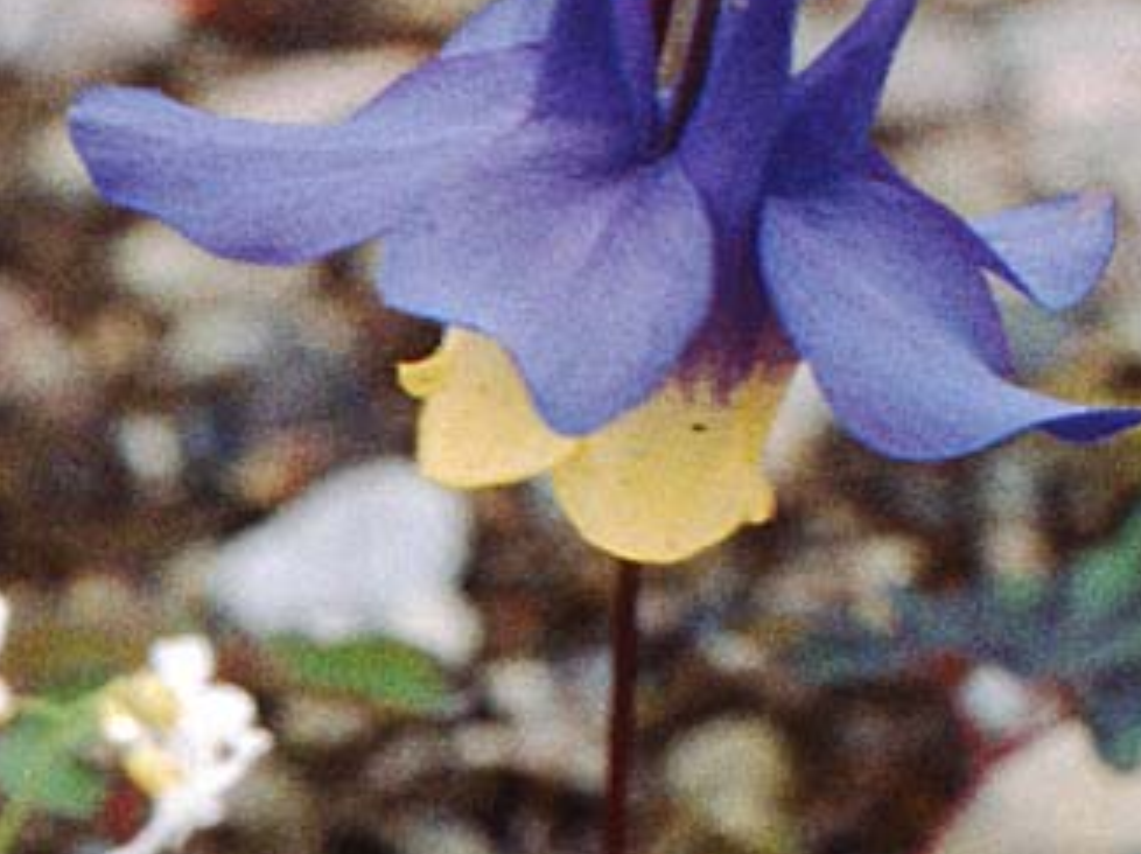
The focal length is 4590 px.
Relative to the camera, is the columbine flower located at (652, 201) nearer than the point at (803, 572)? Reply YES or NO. YES
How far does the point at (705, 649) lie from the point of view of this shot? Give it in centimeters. The depth is 26.5 centimeters.
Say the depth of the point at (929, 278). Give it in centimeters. The depth is 16.8 centimeters.
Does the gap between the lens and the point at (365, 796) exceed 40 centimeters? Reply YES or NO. NO
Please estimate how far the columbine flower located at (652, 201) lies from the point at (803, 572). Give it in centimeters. It's about 10.7 centimeters.
